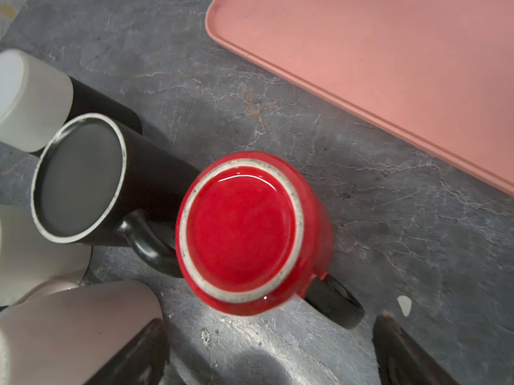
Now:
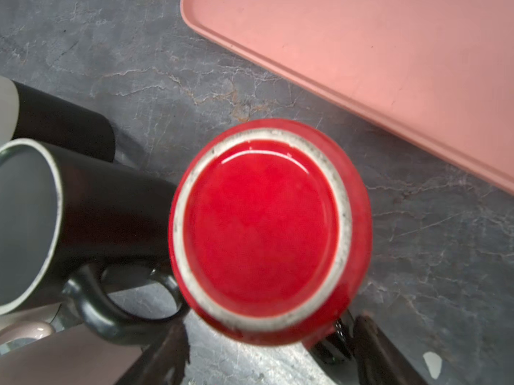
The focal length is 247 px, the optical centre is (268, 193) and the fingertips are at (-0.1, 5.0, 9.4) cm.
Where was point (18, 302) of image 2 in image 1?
[84, 234]
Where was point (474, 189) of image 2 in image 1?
[438, 169]
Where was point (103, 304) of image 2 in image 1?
[151, 239]
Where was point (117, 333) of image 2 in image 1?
[160, 262]
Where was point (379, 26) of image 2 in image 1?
[366, 44]
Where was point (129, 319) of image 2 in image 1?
[169, 253]
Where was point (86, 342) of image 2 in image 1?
[117, 293]
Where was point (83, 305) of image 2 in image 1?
[135, 239]
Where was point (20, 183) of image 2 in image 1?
[89, 146]
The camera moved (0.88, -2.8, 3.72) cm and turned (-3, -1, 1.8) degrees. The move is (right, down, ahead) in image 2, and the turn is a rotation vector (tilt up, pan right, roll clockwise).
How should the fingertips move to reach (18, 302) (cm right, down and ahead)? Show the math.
Match in image 1: (84, 234)
Lens distortion: small
Corrected for the turn = (84, 234) rotated by (3, 1, -1.8) degrees = (93, 226)
Disparity in y = 226 − 302 = -76 px
Pixels from centre = 226 − 193 = 33 px
Depth = (focal length × move down − pixels from centre × move ahead) / disparity = (247 × (-2.8) − 33 × 3.72) / (-76) = (-691.6 − 122.76) / (-76) = -814.36 / (-76) = 10.7 cm
Right of the camera ≈ -10.9 cm
Down from the camera ≈ 4.5 cm
From the fingertips = (right, down, depth) − fingertips = (-10.9, 4.5, 10.7) − (-0.1, 5.0, 9.4) = (-10.8, -0.5, 1.3) cm
Is that point where the fingertips would close? no
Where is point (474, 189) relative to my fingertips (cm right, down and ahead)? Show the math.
Match in image 1: (438, 169)
Lens distortion: small
Corrected for the turn = (438, 169) rotated by (3, 1, -1.8) degrees = (445, 150)
Disparity in y = 150 − 189 = -39 px
Pixels from centre = 150 − 193 = -43 px
Depth = (focal length × move down − pixels from centre × move ahead) / disparity = (247 × (-2.8) − (-43) × 3.72) / (-39) = (-691.6 − (-159.96)) / (-39) = -531.64 / (-39) = 13.6 cm
Right of the camera = (x − centre x) × depth / focal length = (474 − 268) × 13.6 / 247 = 11.3 cm
Down from the camera = (y − centre y) × depth / focal length = (189 − 193) × 13.6 / 247 = -0.2 cm
From the fingertips = (right, down, depth) − fingertips = (11.3, -0.2, 13.6) − (-0.1, 5.0, 9.4) = (11.4, -5.2, 4.2) cm
Is that point where the fingertips would close? no
